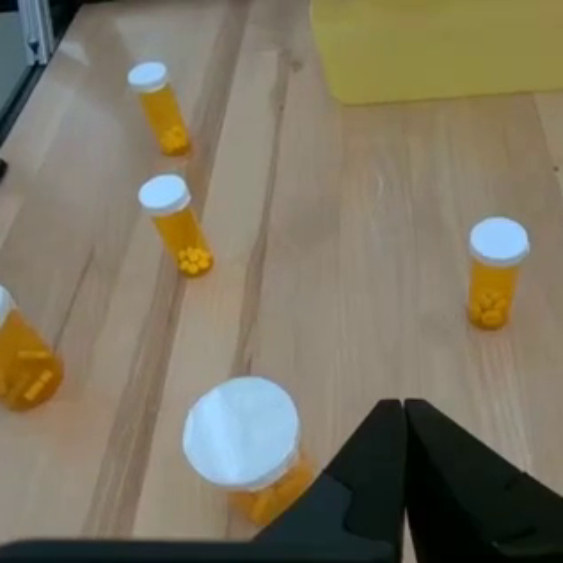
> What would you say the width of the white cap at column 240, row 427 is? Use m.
around 0.044 m
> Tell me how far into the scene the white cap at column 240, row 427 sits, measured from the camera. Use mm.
around 219 mm
